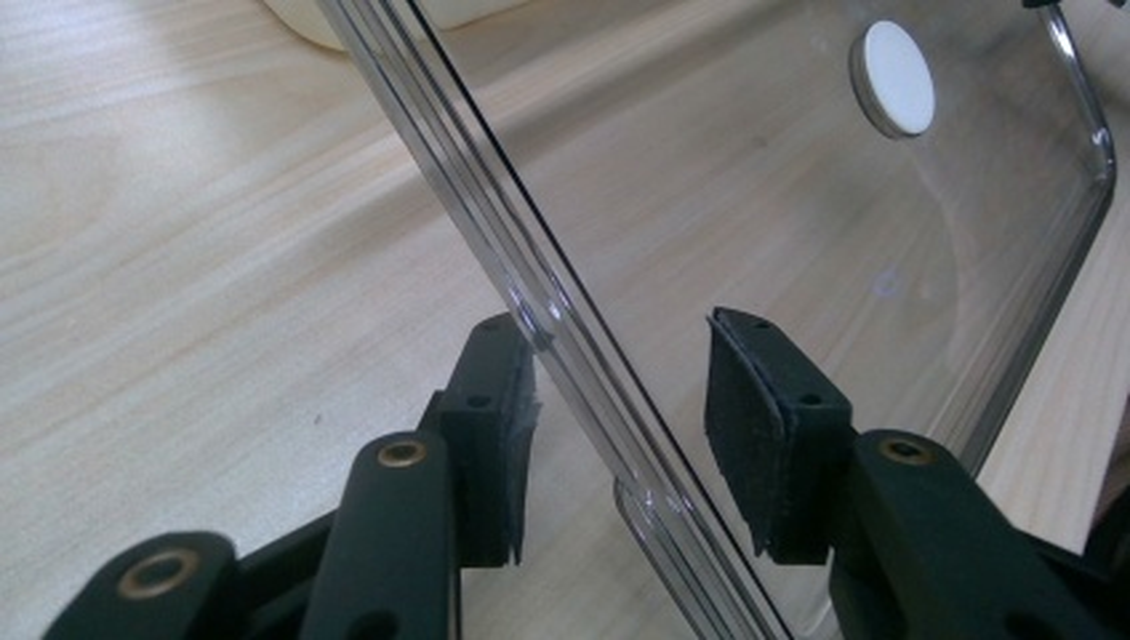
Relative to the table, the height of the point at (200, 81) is 0.000 m.
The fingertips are 0.036 m off the table.
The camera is 0.134 m above the table.
